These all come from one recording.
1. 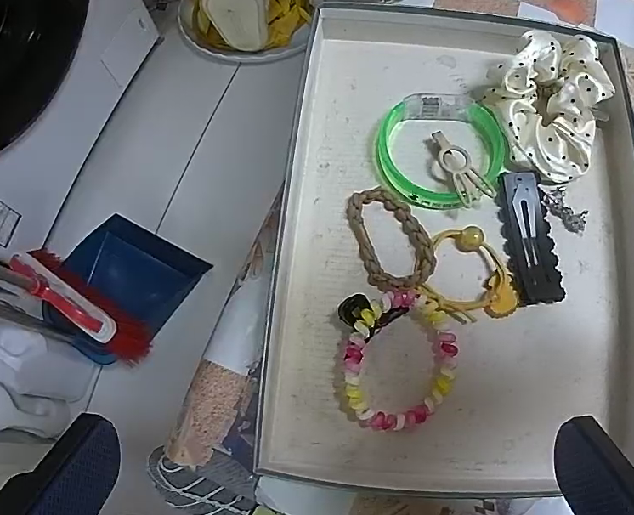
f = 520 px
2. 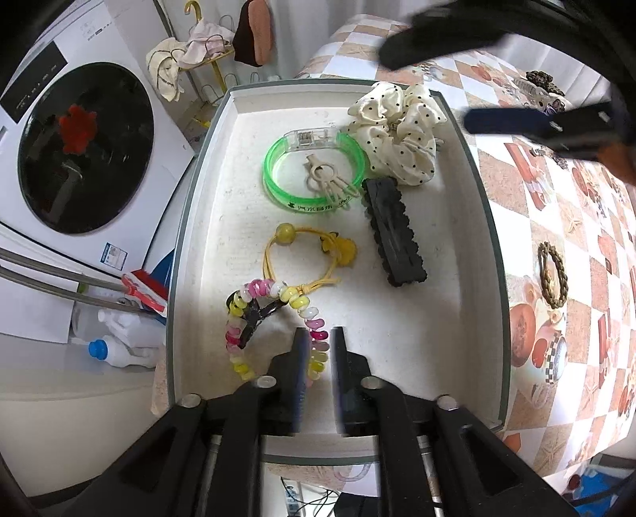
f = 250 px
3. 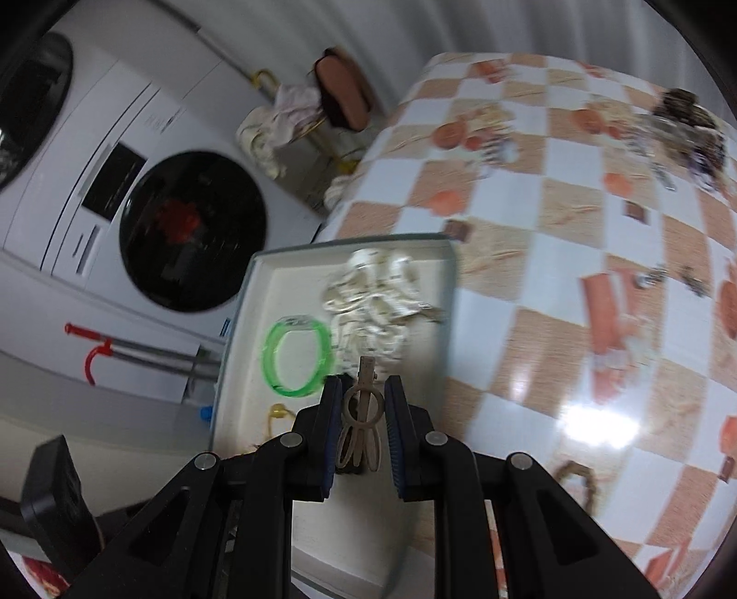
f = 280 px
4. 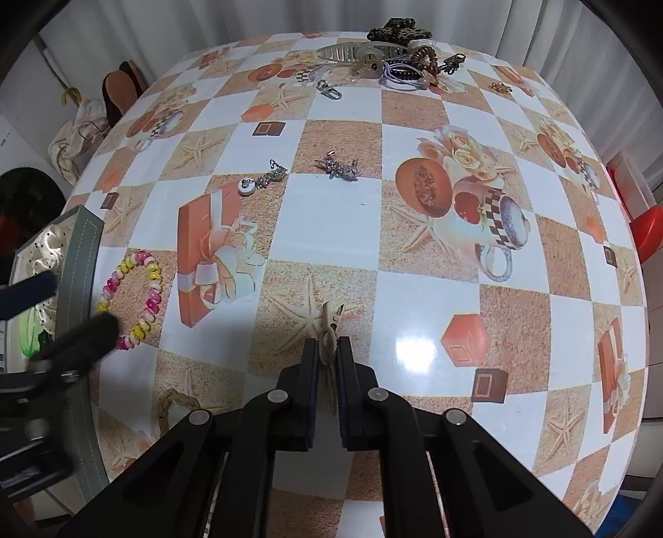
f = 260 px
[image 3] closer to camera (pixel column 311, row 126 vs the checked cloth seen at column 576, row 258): The checked cloth seen at column 576, row 258.
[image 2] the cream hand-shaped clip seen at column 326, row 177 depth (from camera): 171 mm.
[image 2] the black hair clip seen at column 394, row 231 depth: 162 mm.
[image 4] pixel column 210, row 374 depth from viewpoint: 129 mm.
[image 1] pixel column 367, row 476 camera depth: 260 mm.
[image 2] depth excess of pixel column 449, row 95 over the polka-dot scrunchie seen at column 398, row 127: 59 mm.
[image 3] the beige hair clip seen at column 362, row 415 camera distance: 127 mm.
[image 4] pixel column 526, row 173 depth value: 158 mm.
